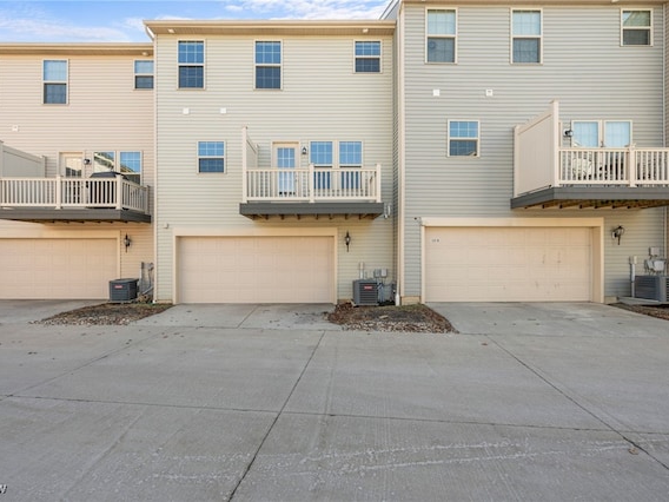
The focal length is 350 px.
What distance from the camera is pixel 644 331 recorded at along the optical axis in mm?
6863

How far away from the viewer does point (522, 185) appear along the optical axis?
925 centimetres

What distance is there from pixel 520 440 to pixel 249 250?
26.9ft

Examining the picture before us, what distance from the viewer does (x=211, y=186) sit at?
9796 mm

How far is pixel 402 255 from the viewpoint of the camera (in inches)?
371

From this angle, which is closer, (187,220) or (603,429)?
(603,429)

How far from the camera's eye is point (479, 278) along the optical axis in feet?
32.0

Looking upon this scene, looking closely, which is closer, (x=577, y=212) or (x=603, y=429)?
(x=603, y=429)

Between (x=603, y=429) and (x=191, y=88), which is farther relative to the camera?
(x=191, y=88)

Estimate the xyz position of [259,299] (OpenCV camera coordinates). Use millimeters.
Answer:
(-2195, 1427, 9949)

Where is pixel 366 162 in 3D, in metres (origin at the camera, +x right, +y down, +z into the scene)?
(0.92, -2.58, 10.07)

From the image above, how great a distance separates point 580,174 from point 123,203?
11544mm

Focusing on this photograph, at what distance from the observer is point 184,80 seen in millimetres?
9804

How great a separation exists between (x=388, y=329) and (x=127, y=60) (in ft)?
36.5

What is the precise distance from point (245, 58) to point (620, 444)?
36.5ft

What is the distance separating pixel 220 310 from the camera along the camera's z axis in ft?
29.2

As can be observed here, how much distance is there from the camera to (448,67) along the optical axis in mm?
9517

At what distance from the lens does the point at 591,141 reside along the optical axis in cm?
969

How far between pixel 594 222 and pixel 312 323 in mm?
8159

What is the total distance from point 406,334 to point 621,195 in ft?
19.3

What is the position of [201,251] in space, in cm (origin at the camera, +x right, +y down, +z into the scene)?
(-390, 2, 994)
